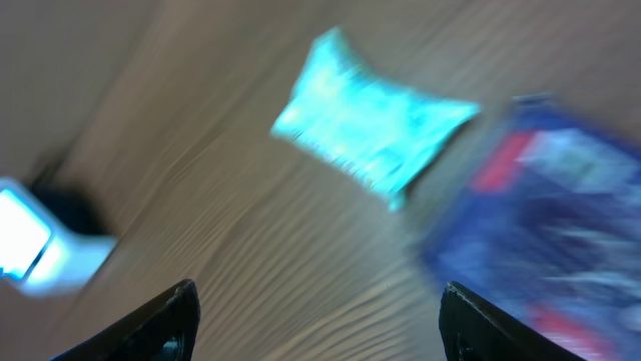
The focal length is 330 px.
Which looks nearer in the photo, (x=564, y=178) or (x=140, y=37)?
(x=564, y=178)

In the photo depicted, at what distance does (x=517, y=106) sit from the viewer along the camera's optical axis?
0.214m

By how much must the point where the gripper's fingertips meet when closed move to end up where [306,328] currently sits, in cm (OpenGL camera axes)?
(-0.9, -9.7, -19.3)

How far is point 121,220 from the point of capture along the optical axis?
0.396m

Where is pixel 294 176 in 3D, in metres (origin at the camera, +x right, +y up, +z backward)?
(-0.020, 0.002, -0.289)

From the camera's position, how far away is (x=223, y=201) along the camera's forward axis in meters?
0.325

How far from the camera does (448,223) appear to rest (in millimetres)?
230

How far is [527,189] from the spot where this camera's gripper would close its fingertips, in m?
0.167

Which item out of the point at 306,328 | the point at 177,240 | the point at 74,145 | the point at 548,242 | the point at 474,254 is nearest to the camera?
the point at 548,242

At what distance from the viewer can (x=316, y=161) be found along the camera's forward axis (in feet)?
0.916

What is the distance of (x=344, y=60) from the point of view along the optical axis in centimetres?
26.5

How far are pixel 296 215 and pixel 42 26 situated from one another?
47.2 centimetres

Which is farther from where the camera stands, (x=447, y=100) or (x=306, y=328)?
(x=306, y=328)

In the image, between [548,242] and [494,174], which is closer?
[548,242]

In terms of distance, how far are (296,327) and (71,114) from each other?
40.6cm

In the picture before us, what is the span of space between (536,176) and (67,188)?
1.775 ft

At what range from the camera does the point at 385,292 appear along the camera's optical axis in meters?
0.256

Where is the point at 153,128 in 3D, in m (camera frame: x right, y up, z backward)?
(-0.186, 0.057, -0.367)

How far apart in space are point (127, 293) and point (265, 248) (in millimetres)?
218

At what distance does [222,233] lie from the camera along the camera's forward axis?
1.072 feet

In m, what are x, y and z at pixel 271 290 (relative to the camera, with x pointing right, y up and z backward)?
(-0.043, -0.104, -0.303)

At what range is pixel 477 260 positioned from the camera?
8.22 inches

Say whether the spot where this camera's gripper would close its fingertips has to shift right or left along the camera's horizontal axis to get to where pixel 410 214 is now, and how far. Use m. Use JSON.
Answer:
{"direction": "right", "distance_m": 0.070}

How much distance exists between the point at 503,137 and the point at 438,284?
112mm

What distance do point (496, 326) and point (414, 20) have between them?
0.762 feet

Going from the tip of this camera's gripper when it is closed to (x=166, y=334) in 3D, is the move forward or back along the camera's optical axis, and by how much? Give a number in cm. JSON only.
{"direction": "back", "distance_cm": 1.8}

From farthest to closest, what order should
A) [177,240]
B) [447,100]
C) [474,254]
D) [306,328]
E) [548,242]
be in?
[177,240] > [306,328] > [447,100] > [474,254] > [548,242]
